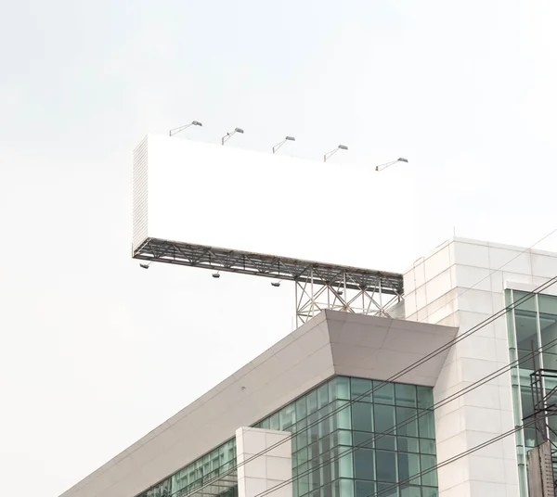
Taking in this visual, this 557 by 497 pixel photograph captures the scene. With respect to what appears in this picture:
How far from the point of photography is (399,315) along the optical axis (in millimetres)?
71188

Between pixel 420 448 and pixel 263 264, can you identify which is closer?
pixel 420 448

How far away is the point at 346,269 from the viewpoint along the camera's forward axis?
261 feet

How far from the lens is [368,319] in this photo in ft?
198

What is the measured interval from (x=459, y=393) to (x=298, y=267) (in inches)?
835

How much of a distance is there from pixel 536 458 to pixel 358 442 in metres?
23.3

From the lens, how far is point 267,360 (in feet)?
212

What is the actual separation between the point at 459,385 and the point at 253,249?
828 inches

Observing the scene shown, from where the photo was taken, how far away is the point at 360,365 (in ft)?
201

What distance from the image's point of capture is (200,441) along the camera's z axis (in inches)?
2857

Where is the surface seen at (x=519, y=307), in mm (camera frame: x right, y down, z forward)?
(11015, 2695, 60906)

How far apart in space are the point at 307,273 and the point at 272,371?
14836mm

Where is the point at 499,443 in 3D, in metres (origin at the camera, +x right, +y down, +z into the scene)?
(9.77, 8.62, 58.78)

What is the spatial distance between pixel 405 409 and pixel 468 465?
15.6ft

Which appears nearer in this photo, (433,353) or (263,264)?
(433,353)

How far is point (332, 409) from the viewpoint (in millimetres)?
60844

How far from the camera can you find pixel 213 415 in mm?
70438

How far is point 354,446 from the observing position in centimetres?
6006

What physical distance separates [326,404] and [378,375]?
2747 mm

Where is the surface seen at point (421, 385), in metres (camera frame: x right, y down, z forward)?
(6.64, 6.34, 61.66)

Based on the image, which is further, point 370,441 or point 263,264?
point 263,264
